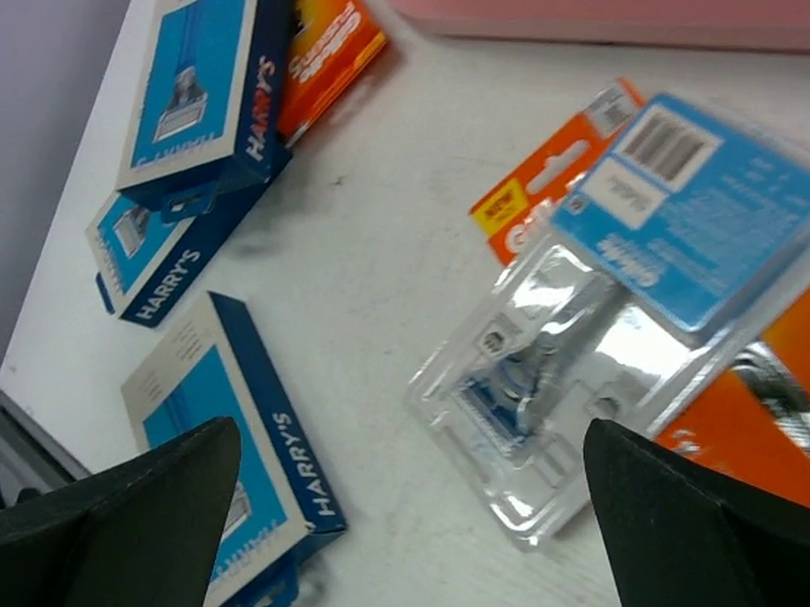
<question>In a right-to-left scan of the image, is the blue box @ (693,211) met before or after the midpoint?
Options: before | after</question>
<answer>before</answer>
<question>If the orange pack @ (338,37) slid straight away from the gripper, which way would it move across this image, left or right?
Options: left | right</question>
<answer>left</answer>
